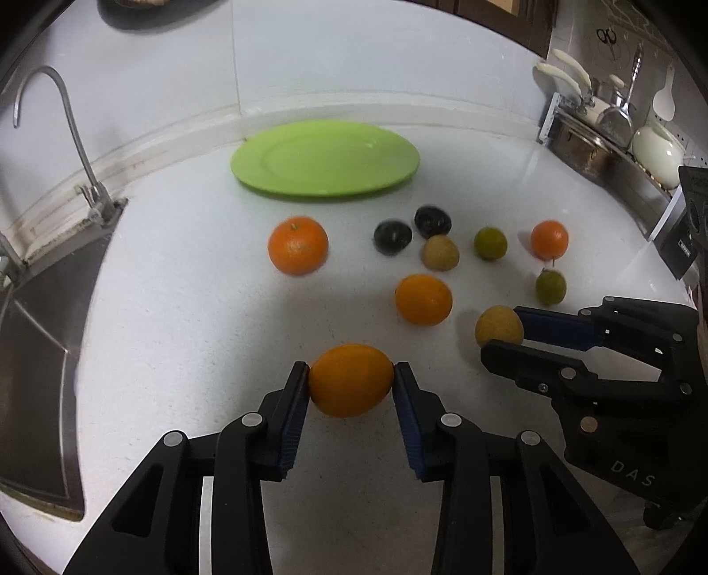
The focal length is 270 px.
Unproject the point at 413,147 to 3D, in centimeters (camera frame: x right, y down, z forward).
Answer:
(7.7, -18.7, 28.9)

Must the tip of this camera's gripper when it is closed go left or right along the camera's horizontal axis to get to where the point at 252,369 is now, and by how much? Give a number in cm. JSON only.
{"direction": "left", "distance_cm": 5.5}

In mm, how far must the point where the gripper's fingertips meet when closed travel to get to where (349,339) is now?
30

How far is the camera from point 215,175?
274mm

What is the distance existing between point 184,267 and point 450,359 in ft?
0.670

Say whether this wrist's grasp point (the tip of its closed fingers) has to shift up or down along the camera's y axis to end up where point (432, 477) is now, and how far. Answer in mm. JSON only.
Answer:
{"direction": "down", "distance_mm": 16}

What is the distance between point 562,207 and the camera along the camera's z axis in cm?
29.3

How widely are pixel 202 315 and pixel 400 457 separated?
5.82 inches

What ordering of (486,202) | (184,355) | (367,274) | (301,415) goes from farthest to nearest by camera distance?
(486,202)
(367,274)
(184,355)
(301,415)

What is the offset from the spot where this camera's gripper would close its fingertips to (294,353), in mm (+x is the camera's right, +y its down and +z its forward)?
(-32, -4, 20)

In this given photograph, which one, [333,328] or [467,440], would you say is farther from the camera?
[333,328]

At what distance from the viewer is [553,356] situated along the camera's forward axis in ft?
0.303

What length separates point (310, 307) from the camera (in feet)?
0.557

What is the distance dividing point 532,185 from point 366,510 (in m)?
0.439

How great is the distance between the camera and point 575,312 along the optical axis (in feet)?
0.586

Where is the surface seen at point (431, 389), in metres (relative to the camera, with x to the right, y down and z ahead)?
(0.045, 0.050, 0.141)

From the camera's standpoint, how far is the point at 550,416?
0.128 m

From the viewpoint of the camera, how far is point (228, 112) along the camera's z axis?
29.9 cm

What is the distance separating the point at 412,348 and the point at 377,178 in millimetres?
174

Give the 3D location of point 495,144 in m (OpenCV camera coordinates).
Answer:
(0.281, -0.304, 0.411)

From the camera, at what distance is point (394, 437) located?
4.94 inches

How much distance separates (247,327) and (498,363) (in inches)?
5.62

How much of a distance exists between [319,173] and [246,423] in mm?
256

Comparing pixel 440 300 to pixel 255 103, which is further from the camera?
pixel 255 103

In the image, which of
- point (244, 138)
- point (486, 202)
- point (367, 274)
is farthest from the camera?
point (244, 138)

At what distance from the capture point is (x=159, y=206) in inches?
9.43
